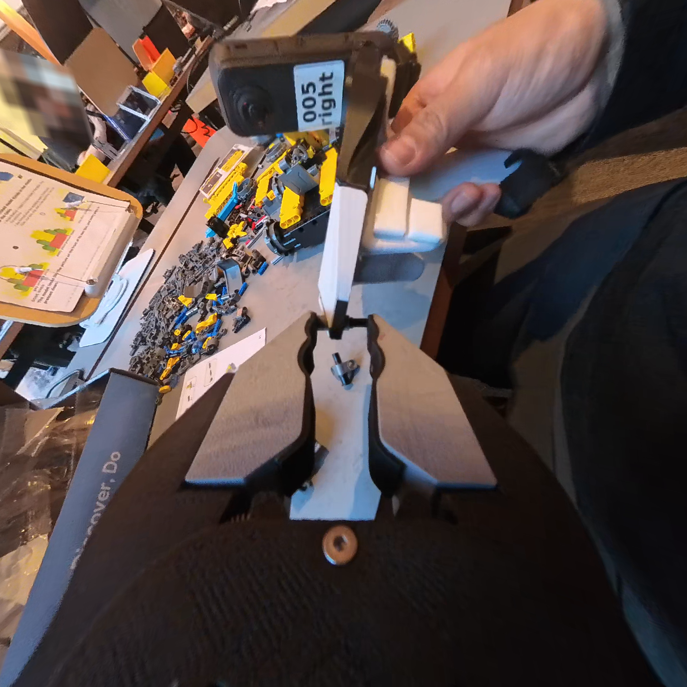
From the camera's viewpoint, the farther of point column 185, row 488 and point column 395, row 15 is point column 395, row 15.
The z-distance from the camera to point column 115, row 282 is 64.9 centimetres.
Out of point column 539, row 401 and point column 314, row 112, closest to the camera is point column 314, row 112.
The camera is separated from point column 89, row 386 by 32.7 centimetres.
